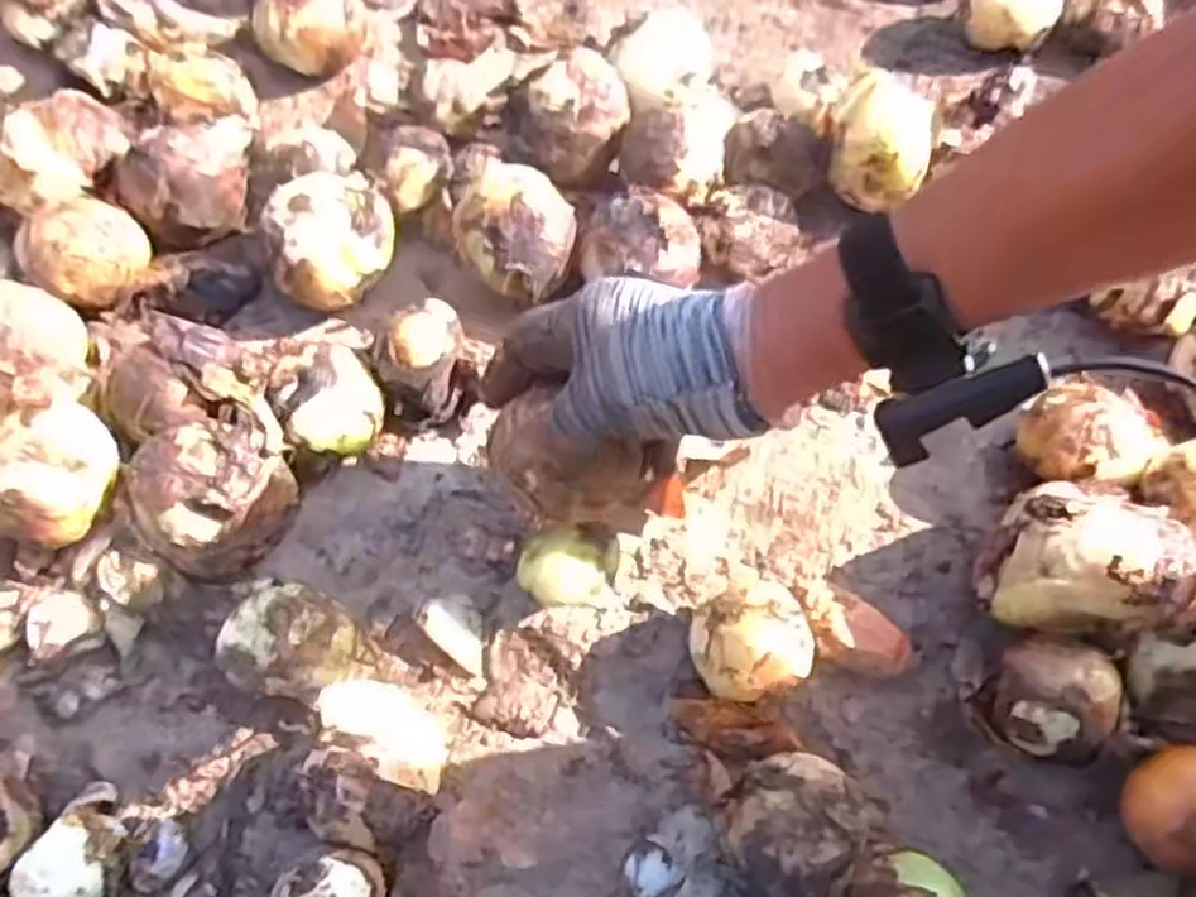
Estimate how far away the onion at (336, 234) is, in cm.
57.7
